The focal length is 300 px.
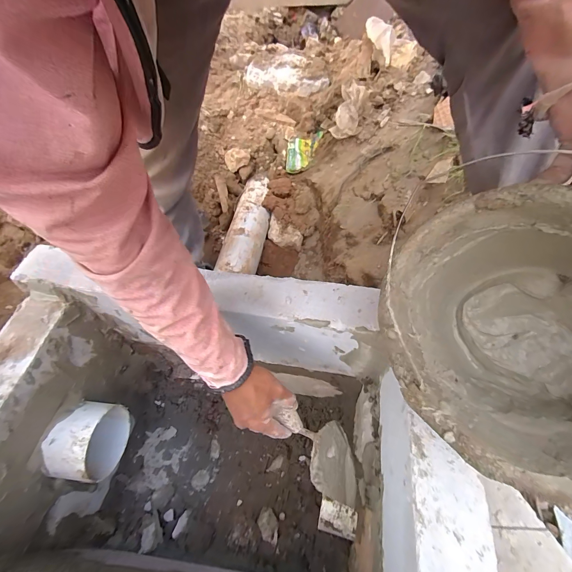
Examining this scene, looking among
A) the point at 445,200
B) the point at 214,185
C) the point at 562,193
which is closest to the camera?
the point at 562,193

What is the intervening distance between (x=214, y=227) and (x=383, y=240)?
0.52 m

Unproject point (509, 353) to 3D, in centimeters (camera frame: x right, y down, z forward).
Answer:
(26.4, 8.0, 35.4)

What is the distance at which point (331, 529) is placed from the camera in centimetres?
53.7

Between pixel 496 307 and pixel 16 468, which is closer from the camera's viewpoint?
pixel 496 307

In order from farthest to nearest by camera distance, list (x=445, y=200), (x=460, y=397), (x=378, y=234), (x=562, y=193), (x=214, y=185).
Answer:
(x=214, y=185) > (x=378, y=234) > (x=445, y=200) > (x=460, y=397) > (x=562, y=193)

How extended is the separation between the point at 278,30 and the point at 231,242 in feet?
5.52

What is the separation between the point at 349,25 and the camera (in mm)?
897

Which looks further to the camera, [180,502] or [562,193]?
[180,502]

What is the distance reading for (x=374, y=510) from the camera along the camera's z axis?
455 millimetres

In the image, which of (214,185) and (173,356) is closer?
(173,356)

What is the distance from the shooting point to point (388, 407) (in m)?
0.44

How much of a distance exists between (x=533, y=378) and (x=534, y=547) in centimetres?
24.0

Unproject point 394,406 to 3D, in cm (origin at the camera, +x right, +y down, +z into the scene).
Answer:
(15.0, 16.6, 41.5)

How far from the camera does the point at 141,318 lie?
11.94 inches

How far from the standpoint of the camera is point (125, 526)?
639 mm

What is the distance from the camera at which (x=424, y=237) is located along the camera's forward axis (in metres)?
0.29

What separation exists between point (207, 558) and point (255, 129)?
46.88 inches

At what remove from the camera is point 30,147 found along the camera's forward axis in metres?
0.18

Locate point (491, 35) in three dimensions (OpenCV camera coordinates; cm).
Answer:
(20.6, -25.0, 30.0)

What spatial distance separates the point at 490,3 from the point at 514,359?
0.37 metres

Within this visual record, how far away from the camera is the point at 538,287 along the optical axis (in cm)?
33.9

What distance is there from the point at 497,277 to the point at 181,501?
77.3cm
